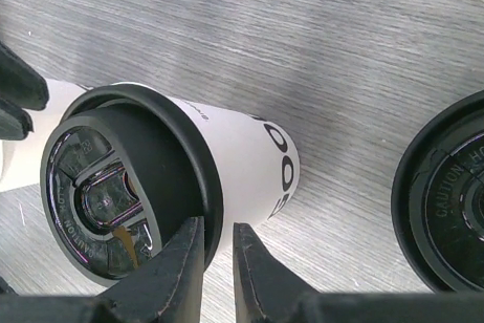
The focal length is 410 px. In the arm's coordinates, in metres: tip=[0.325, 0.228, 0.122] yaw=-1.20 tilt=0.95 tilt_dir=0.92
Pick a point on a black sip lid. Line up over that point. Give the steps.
Black sip lid: pixel (119, 184)
Going straight down, the gripper lands at: (221, 231)
Error right in the picture ~ -0.033 m
Error up in the picture ~ 0.016 m
Picture right, in the arm's axes = (cos(yaw), sin(yaw)) = (cos(-1.20), sin(-1.20)) = (0.362, -0.932)
Picture up, in the arm's axes = (-sin(yaw), cos(yaw)) = (0.932, 0.362)
Move = error right * picture right + error up * picture up = -0.033 * (0.362, -0.932) + 0.016 * (0.932, 0.362) = (0.003, 0.037) m
Target = tip + move = (0.325, 0.228) + (0.003, 0.037) = (0.328, 0.265) m
Distance to move = sqrt(0.003**2 + 0.037**2) = 0.037 m
Lined up to begin with (within 0.02 m)? 0.037 >= 0.02, so no
